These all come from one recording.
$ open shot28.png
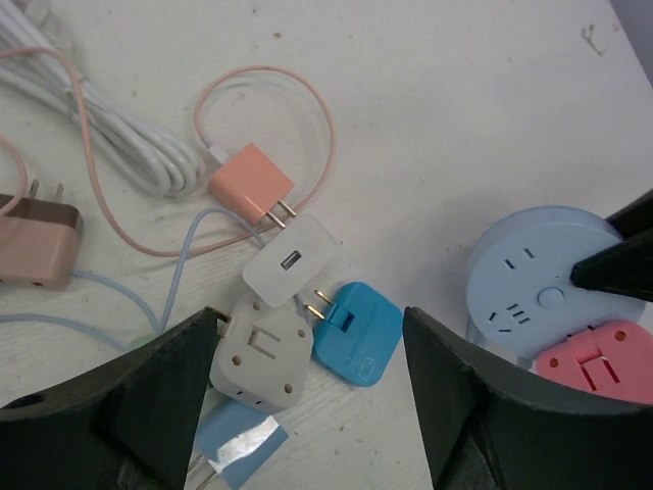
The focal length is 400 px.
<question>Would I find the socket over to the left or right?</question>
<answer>Right.</answer>
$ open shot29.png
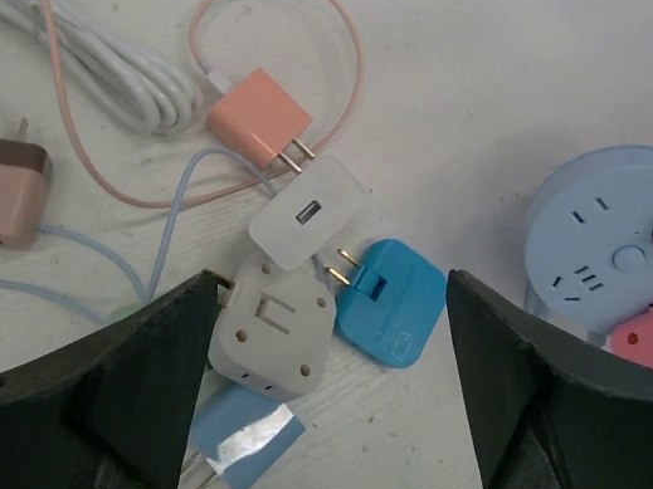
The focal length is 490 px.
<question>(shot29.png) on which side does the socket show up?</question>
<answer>Right.</answer>
